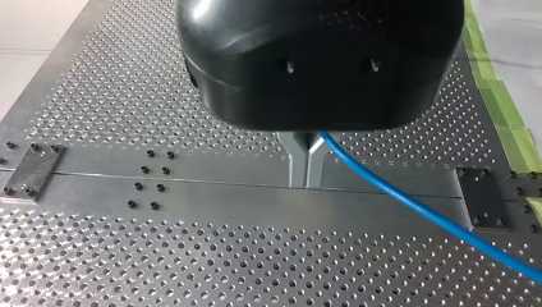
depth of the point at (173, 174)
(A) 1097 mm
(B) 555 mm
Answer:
(B) 555 mm
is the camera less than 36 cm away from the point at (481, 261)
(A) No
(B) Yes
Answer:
(A) No
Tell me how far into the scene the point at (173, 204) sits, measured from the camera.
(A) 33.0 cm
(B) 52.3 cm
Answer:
(B) 52.3 cm
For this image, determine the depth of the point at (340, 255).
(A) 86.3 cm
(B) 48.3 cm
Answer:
(B) 48.3 cm
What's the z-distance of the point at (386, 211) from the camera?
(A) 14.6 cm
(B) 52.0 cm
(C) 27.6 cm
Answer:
(B) 52.0 cm
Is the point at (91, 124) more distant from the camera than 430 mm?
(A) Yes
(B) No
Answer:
(A) Yes
